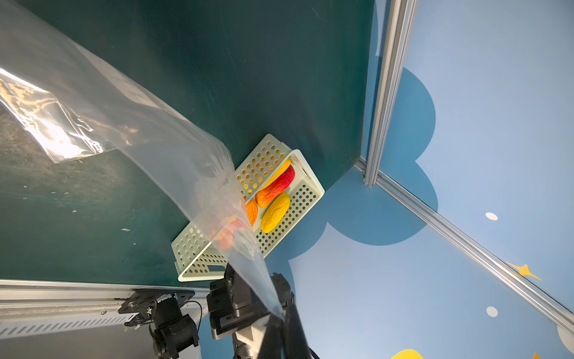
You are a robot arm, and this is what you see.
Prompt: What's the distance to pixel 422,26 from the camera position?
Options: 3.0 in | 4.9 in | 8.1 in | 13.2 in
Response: 13.2 in

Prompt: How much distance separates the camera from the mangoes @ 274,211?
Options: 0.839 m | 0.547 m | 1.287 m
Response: 0.547 m

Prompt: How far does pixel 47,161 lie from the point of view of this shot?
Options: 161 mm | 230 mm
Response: 230 mm

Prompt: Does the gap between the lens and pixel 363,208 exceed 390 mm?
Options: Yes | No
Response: Yes

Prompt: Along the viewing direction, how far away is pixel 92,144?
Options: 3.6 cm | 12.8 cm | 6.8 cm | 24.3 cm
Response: 24.3 cm

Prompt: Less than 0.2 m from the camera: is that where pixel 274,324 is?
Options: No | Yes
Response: Yes

